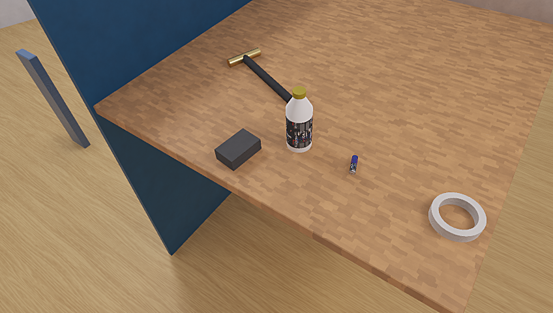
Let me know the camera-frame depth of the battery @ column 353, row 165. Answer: 84.7 cm from the camera.
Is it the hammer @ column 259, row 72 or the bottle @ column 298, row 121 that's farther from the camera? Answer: The hammer sits farther back.
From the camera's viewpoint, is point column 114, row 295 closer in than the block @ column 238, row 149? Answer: Nope.
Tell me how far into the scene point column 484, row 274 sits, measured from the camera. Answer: Around 160.2 cm.
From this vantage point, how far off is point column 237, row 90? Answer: Maybe 107.4 cm.
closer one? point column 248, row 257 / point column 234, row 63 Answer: Point column 234, row 63 is closer to the camera.
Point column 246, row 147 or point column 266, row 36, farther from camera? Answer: Point column 266, row 36 is farther.
